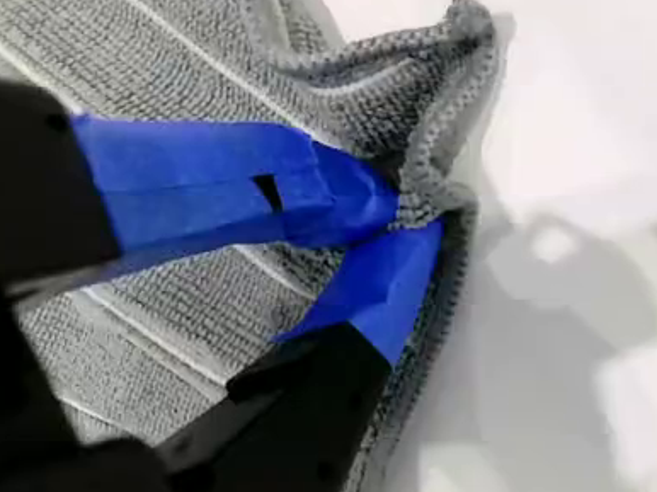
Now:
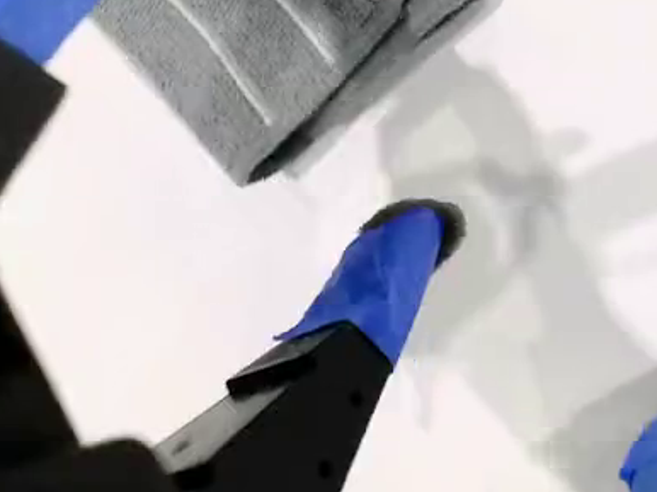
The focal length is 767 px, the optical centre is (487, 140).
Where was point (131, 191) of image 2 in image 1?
out of view
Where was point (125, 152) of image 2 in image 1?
out of view
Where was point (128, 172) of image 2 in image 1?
out of view
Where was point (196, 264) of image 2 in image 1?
out of view
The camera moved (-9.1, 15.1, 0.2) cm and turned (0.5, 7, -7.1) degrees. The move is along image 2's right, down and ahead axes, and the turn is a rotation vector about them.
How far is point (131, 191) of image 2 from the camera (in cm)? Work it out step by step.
Match in image 1: out of view, so can't triangulate
Depth by eye ≈ 24.3 cm
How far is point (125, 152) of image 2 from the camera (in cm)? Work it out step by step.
Match in image 1: out of view, so can't triangulate
Depth by eye ≈ 23.9 cm
